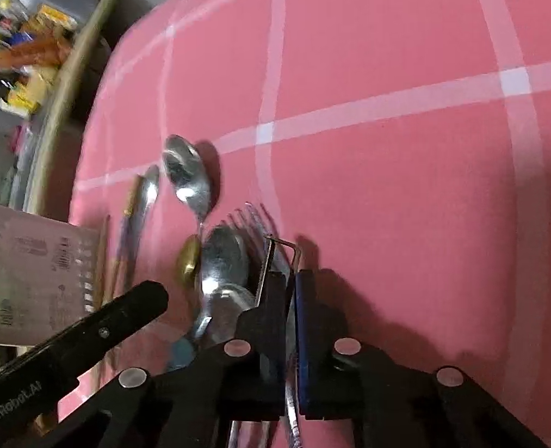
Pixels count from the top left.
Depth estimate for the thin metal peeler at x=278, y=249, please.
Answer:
approximately 0.117 m
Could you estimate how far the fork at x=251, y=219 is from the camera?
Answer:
approximately 0.129 m
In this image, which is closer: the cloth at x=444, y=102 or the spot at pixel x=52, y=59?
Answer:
the cloth at x=444, y=102
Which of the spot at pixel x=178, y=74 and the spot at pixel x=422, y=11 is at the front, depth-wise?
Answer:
the spot at pixel x=422, y=11
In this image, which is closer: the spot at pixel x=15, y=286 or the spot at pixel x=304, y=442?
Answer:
the spot at pixel x=304, y=442
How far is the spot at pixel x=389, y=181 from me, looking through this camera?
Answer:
approximately 0.091 m
